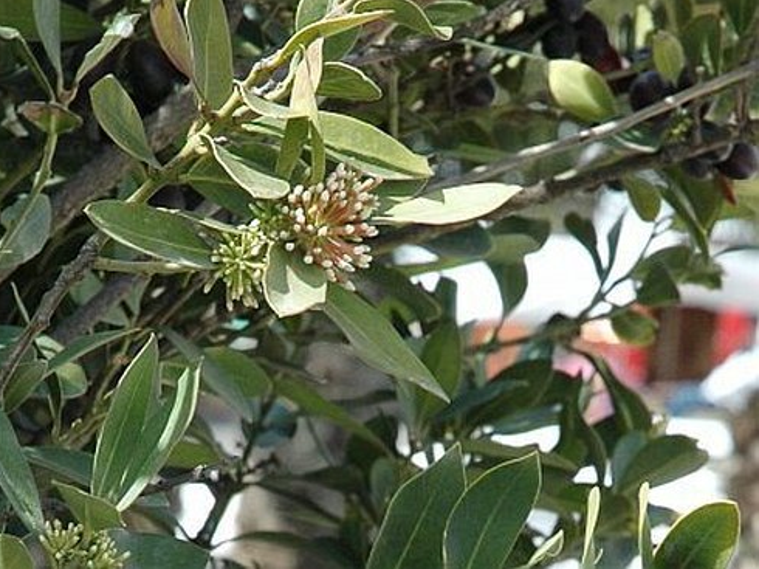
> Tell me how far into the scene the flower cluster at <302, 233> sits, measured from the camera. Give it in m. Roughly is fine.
About 0.69 metres from the camera.
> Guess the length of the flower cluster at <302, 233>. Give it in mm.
I'd say 46 millimetres.
